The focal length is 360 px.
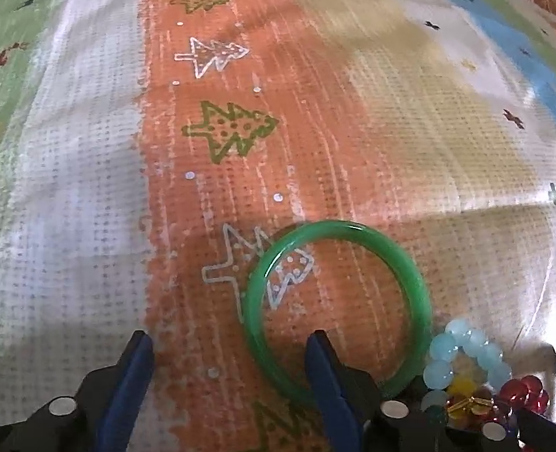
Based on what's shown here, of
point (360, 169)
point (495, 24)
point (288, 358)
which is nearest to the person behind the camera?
point (288, 358)

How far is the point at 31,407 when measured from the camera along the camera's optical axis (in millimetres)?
87

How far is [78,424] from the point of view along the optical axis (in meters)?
0.061

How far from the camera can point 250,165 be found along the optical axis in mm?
152

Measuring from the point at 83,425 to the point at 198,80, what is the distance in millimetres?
166

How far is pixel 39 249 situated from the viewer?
11.6 cm

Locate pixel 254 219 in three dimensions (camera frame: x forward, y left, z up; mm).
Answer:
(140, 9, 3)

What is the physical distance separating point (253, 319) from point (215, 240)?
1.32 inches

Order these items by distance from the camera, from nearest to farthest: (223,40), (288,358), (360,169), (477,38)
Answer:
(288,358) → (360,169) → (223,40) → (477,38)

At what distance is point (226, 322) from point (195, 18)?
19.4 cm

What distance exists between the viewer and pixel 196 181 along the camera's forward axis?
0.144 metres

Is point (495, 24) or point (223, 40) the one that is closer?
point (223, 40)

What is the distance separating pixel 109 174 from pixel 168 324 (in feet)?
0.231

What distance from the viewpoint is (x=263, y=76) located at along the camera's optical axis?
0.182m

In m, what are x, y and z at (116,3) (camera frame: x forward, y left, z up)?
(0.206, 0.111, 0.168)

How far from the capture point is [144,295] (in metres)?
0.118

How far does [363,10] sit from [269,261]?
0.746 feet

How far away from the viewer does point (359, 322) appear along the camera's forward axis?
0.421ft

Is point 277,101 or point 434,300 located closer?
point 434,300

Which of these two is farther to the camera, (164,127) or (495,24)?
(495,24)

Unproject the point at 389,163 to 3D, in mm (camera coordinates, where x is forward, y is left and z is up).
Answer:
(164, -53, 30)

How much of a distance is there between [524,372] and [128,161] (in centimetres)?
20.4

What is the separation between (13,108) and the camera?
15.0cm
